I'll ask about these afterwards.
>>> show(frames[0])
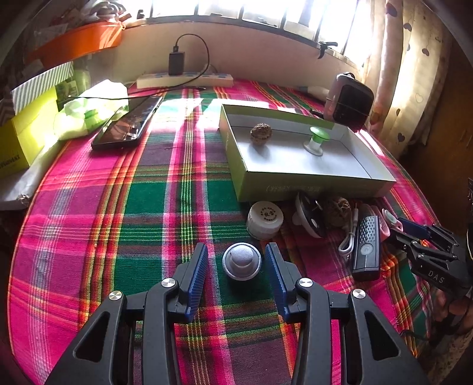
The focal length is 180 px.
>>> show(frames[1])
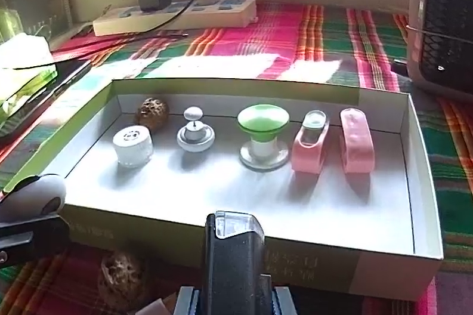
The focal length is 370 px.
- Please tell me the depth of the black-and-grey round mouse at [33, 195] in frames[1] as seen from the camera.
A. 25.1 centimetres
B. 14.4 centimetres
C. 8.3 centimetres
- B
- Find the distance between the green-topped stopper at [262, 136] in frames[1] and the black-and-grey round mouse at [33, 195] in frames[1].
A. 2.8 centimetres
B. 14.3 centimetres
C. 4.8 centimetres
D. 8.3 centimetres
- B
